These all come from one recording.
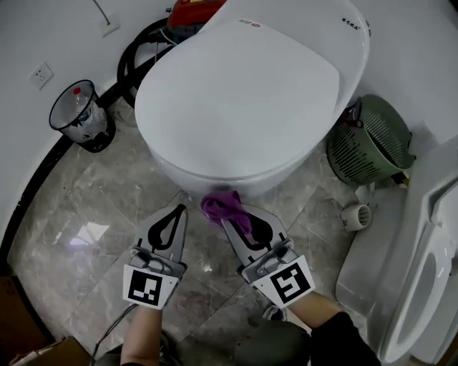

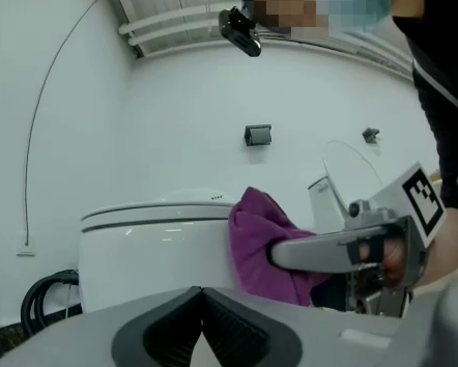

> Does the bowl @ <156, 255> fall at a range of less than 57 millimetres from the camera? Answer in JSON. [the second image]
{"value": false}
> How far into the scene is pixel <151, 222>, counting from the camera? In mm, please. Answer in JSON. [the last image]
{"value_mm": 135}
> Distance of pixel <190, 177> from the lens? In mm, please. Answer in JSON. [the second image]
{"value_mm": 1026}
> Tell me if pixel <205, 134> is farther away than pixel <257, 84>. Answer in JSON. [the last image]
{"value": false}
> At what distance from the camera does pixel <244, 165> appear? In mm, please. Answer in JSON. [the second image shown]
{"value_mm": 1062}
